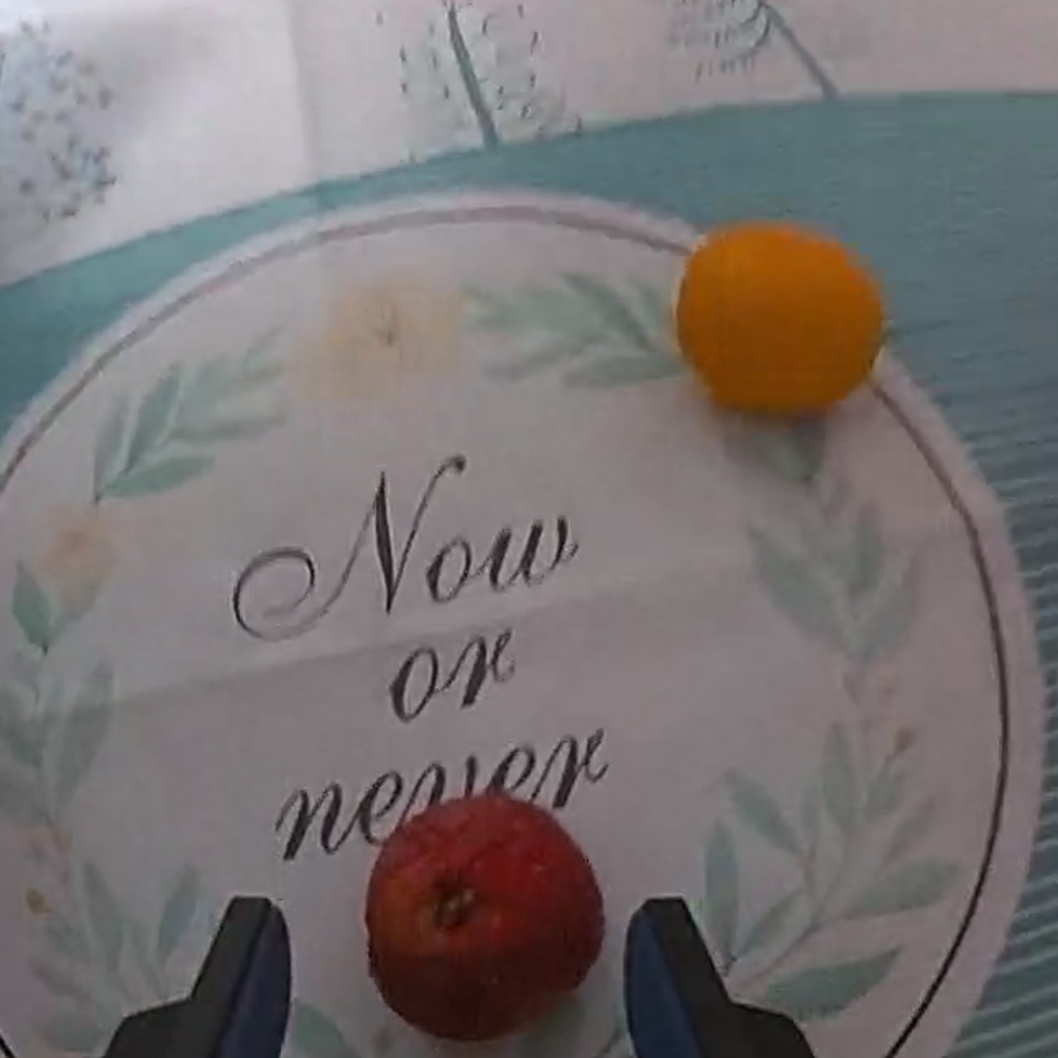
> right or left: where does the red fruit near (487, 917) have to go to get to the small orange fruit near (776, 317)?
right
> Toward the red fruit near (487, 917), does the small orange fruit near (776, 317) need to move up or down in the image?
down
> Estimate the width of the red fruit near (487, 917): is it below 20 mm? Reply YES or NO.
NO
